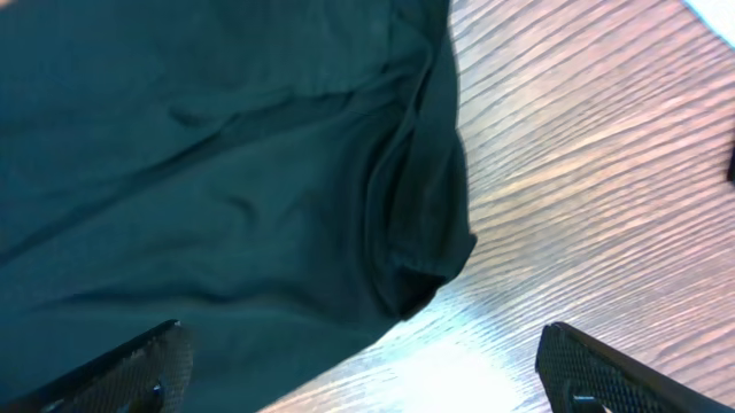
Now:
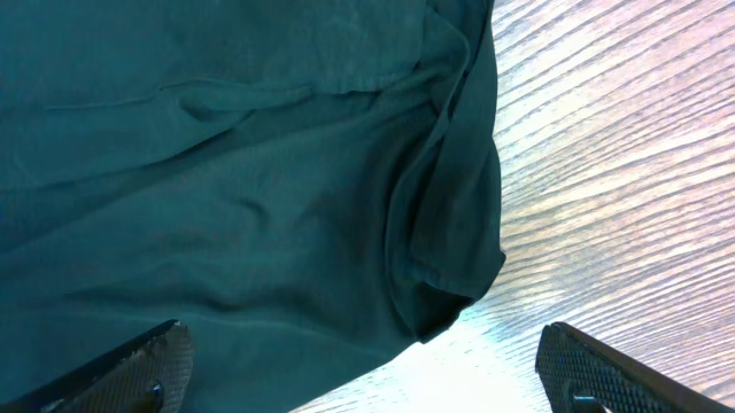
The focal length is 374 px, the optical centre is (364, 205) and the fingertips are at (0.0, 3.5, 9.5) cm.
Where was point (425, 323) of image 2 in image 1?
[406, 303]
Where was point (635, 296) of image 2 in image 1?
[597, 268]
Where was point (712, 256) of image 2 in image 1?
[661, 227]
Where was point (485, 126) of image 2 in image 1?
[448, 120]
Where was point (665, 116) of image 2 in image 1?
[612, 103]
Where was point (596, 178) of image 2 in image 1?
[554, 162]
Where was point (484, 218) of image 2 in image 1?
[453, 204]
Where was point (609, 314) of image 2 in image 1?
[574, 286]
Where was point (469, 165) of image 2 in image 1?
[436, 156]
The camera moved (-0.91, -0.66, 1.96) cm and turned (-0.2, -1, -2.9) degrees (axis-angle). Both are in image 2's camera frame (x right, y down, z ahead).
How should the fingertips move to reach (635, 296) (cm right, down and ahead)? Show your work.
In image 1: (597, 268)
Lens distortion: small
With the camera's turn undone = (597, 268) rotated by (0.2, 1, 2.9) degrees = (602, 279)
Shift in x = 602 - 635 = -33 px
Pixels from centre = 602 - 364 = 238 px
Depth = (focal length · move right - pixels from centre · move ahead) / shift = (374 · (-0.91) - 238 · 1.96) / (-33) = (-340.34 - 466.48) / (-33) = -806.82 / (-33) = 24.4 cm
Right of the camera ≈ 18.0 cm
Down from the camera ≈ 6.1 cm
From the fingertips = (right, down, depth) - fingertips = (18.0, 6.1, 24.4) - (0.0, 3.5, 9.5) = (18.0, 2.6, 14.9) cm
Between the fingers? no
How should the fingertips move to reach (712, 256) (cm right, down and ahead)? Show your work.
In image 1: (661, 227)
Lens distortion: small
With the camera's turn undone = (661, 227) rotated by (0.2, 1, 2.9) degrees = (670, 241)
Shift in x = 670 - 712 = -42 px
Pixels from centre = 670 - 364 = 306 px
Depth = (focal length · move right - pixels from centre · move ahead) / shift = (374 · (-0.91) - 306 · 1.96) / (-42) = (-340.34 - 599.76) / (-42) = -940.1 / (-42) = 22.4 cm
Right of the camera ≈ 21.1 cm
Down from the camera ≈ 3.1 cm
From the fingertips = (right, down, depth) - fingertips = (21.1, 3.1, 22.4) - (0.0, 3.5, 9.5) = (21.1, -0.4, 12.9) cm
Between the fingers? no
